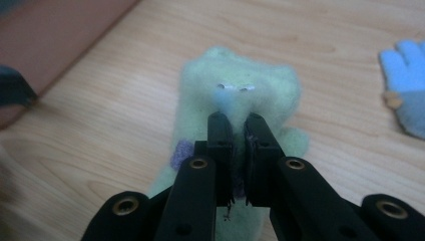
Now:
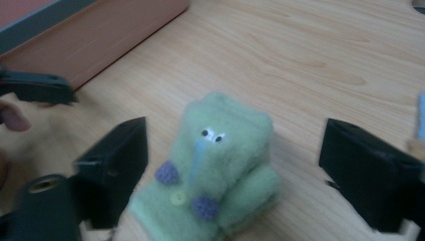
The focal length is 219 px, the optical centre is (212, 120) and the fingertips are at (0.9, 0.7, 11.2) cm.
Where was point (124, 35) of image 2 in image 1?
[80, 30]
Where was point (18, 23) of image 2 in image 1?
out of view
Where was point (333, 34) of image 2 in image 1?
[295, 8]
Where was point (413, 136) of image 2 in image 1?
[384, 89]
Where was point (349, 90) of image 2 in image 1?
[324, 58]
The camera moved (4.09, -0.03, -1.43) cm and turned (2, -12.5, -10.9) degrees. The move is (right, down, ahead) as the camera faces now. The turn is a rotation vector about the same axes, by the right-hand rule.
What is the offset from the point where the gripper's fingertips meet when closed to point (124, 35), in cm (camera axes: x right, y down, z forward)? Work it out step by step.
In image 1: (80, 30)
Lens distortion: small
Without the rotation = (80, 30) rotated by (-2, 12.5, 10.9) degrees = (155, 30)
Disparity in x = 155 - 124 = 31 px
Pixels from centre = 155 - 212 = -57 px
Depth = (focal length * move right - pixels from centre * move ahead) / disparity = (219 * 4.09 - (-57) * (-1.43)) / 31 = (895.71 - 81.51) / 31 = 814.2 / 31 = 26.3 cm
Right of the camera = (x - centre x) * depth / focal length = (124 - 212) * 26.3 / 219 = -10.6 cm
Down from the camera = (y - centre y) * depth / focal length = (35 - 120) * 26.3 / 219 = -10.2 cm
Offset = (right, down, depth) - fingertips = (-10.6, -10.2, 26.3) - (0.9, 0.7, 11.2) = (-11.5, -10.9, 15.1) cm
Would the fingertips close on that exact spot? no
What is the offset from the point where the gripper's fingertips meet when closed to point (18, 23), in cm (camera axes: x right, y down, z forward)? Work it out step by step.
In image 1: out of view, so can't triangulate
Depth by eye ≈ 17.5 cm
Right of the camera = (x - centre x) * depth / focal length = (18 - 212) * 17.5 / 219 = -15.5 cm
Down from the camera = (y - centre y) * depth / focal length = (23 - 120) * 17.5 / 219 = -7.8 cm
Offset = (right, down, depth) - fingertips = (-15.5, -7.8, 17.5) - (0.9, 0.7, 11.2) = (-16.4, -8.5, 6.3) cm
Would the fingertips close on that exact spot? no
